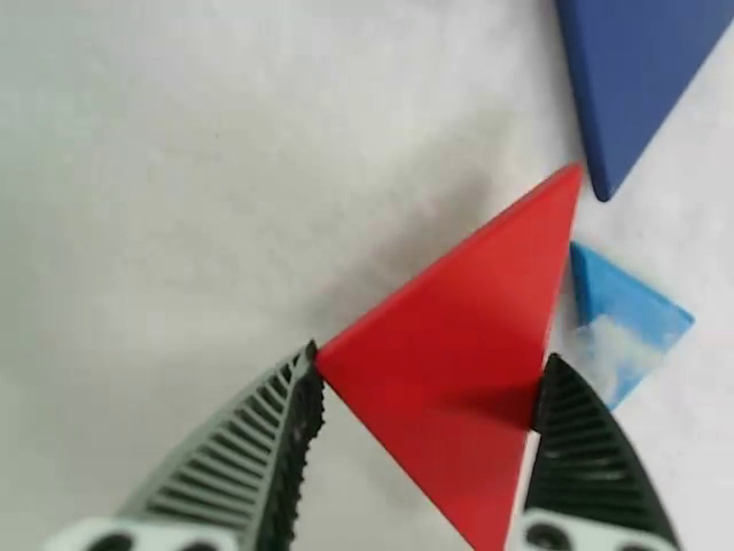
between the light blue triangle at (625, 321) and the dark blue triangle at (637, 68) which is further from camera
Answer in JSON.
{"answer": "light blue triangle"}
between the surface at (273, 484) and the red triangle at (459, 343) which is further from camera
Answer in JSON.
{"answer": "red triangle at (459, 343)"}
Need depth of the surface at (664, 305) from the camera. Report lengths in millimeters. Answer in JSON.
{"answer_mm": 124}
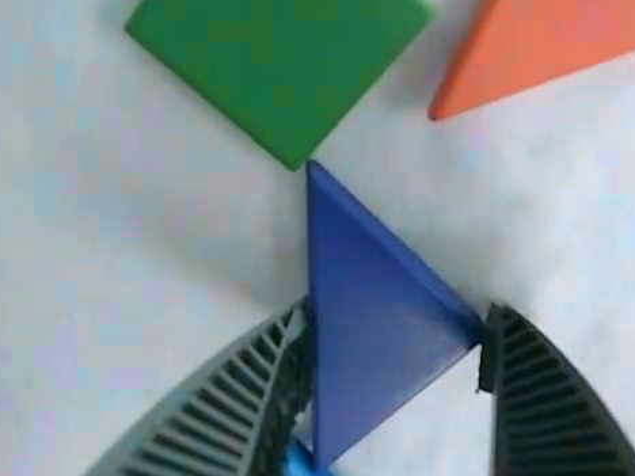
between the green square at (278, 19) and the surface at (179, 308) which is further from camera
Answer in JSON.
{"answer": "surface at (179, 308)"}
Need depth of the dark blue triangle at (365, 296) from the camera. Report lengths in millimeters. Answer in JSON.
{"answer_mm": 111}
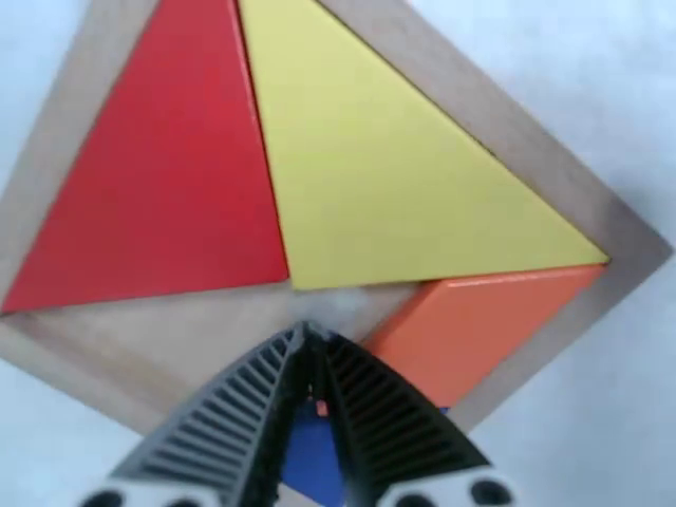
between the yellow triangle at (392, 179) and the square wooden tray at (100, 353) which is further from camera
Answer in JSON.
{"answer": "square wooden tray"}
Need depth of the red triangle at (160, 179) from the camera. Report lengths in millimeters. Answer in JSON.
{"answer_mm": 103}
